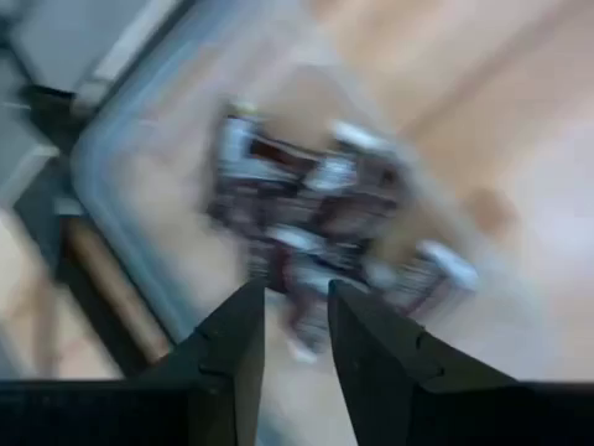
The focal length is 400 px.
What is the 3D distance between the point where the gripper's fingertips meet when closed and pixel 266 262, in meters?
0.14

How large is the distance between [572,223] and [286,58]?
182 mm

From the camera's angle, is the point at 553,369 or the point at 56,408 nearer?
the point at 56,408

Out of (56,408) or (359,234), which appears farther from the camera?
(359,234)

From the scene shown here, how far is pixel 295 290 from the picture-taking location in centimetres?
24.2

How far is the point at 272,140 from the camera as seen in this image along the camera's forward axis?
0.23m

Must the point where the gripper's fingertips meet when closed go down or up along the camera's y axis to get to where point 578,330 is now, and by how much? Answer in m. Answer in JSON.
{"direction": "down", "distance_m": 0.036}

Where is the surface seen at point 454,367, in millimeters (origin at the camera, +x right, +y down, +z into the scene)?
(24, 22, 64)

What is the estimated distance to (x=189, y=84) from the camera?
269mm

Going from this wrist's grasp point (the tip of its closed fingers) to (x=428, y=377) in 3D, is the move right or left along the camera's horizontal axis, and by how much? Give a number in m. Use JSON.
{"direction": "right", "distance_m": 0.019}

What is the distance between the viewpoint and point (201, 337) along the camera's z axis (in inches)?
2.77

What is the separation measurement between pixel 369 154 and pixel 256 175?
0.06 m

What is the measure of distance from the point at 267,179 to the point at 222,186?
1.30 inches

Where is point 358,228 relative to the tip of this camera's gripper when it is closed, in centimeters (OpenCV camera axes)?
(3.3, -1.7, 11.1)

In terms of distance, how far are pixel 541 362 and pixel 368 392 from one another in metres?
0.19

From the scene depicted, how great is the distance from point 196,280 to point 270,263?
72mm

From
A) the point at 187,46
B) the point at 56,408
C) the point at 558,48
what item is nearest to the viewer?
the point at 56,408

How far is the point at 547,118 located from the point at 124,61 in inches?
10.13

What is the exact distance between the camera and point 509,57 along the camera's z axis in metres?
0.22

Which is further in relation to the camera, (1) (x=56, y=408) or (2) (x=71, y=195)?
(2) (x=71, y=195)

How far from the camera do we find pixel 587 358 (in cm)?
22.0

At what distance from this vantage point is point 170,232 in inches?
11.27

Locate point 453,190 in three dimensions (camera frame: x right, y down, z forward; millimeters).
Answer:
(86, -18, 230)

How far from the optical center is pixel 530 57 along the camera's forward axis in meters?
0.21

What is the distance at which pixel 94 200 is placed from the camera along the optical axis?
28.3cm

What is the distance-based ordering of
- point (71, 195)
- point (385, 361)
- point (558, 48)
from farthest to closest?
point (71, 195) → point (558, 48) → point (385, 361)

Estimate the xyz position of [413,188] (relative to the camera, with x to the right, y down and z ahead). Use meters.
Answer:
(0.065, -0.019, 0.232)
